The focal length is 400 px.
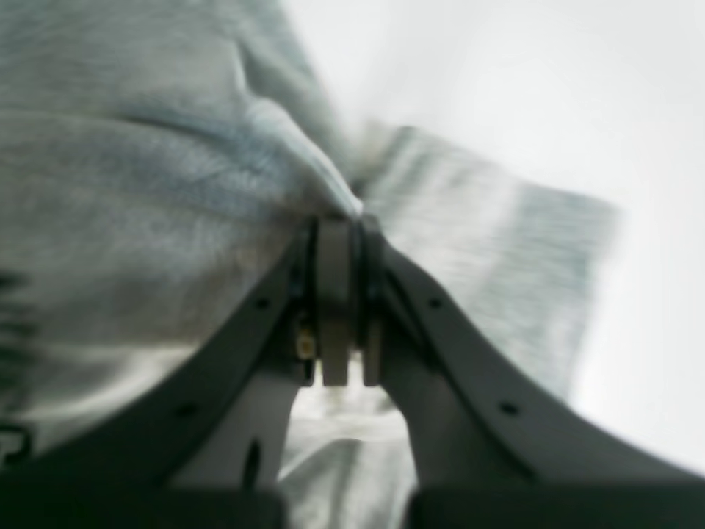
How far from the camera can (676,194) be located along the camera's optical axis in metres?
0.205

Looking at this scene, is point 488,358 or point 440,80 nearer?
point 488,358

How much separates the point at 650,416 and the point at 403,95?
0.202m

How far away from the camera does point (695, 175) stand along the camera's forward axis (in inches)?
8.12

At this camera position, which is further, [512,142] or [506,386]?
[512,142]

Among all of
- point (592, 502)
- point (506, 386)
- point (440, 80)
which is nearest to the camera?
point (592, 502)

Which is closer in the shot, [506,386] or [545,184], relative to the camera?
[506,386]

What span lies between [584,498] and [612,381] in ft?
0.647

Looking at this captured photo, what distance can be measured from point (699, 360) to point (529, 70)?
17.1cm

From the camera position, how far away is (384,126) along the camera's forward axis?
196 millimetres

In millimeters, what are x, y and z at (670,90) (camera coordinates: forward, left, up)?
(207, -164, 90)

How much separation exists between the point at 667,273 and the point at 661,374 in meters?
0.051

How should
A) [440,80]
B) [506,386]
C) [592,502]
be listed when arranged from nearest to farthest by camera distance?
[592,502] < [506,386] < [440,80]

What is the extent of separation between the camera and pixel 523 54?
0.663ft

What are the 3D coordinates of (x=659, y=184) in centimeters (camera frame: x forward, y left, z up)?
(20.5, -15.6, 4.1)

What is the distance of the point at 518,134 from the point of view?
0.201 metres

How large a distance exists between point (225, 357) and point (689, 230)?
24.0 centimetres

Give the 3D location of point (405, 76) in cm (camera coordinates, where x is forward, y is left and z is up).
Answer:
(19.8, -2.6, 9.2)

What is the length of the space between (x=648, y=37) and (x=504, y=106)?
87mm

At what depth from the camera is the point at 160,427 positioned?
53 millimetres

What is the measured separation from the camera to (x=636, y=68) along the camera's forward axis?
8.10 inches

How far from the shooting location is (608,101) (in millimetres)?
204

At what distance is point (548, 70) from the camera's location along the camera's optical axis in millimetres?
203
